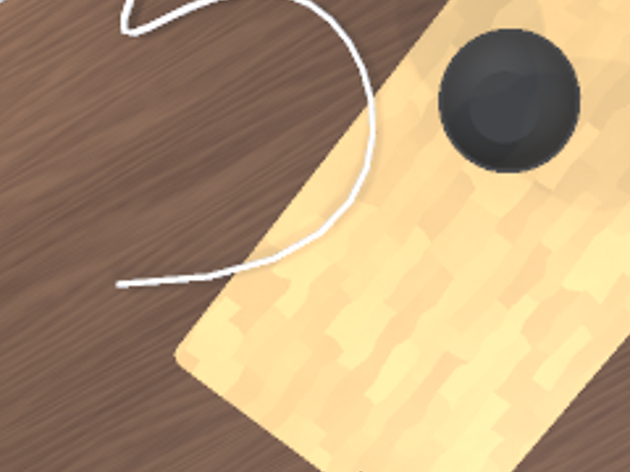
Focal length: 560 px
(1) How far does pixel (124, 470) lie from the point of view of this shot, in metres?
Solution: 0.55 m
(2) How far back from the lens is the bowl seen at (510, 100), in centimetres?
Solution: 43 cm
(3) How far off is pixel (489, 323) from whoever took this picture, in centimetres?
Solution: 46 cm
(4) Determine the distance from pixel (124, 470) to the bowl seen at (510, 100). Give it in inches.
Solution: 18 in
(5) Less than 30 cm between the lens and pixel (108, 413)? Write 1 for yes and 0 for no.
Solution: 0
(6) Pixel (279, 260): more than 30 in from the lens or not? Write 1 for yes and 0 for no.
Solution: 0
